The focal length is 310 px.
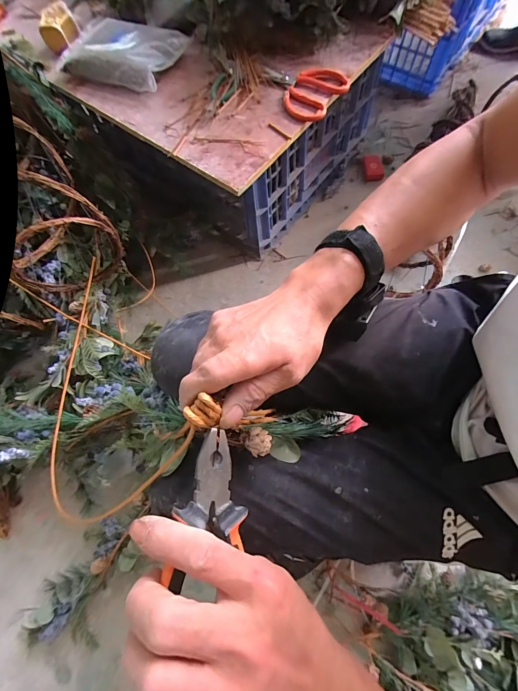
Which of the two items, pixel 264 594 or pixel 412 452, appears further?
pixel 412 452

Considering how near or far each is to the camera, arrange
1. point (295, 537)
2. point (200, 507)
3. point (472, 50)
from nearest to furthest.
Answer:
point (200, 507), point (295, 537), point (472, 50)

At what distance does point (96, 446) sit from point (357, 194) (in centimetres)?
104.8

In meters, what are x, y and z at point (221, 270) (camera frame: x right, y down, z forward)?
(-0.115, -0.234, 0.971)

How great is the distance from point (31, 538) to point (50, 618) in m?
0.186

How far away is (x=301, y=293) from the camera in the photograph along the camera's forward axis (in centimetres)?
27.2

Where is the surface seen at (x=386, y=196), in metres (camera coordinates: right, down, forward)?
(0.122, -0.141, 0.298)

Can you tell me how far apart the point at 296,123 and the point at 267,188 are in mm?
257

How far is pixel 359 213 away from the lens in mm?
299

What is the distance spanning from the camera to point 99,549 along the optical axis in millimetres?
675

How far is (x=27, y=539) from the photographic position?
0.755 metres

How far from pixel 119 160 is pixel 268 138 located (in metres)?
0.714

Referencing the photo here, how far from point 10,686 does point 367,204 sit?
3.616ft

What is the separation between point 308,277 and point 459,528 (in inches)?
11.73

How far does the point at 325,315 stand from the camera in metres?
0.273

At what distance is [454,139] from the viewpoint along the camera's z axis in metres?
0.302

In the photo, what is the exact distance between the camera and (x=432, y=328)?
1.192 ft

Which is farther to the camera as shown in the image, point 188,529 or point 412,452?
point 412,452

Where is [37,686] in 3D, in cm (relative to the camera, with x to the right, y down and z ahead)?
(-46.3, 71.1, 65.3)

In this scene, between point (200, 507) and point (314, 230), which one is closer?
point (200, 507)

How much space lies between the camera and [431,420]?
1.176 feet

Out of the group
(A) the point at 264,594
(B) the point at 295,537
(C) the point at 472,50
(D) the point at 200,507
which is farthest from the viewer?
(C) the point at 472,50

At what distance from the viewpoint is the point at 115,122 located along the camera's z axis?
570 mm
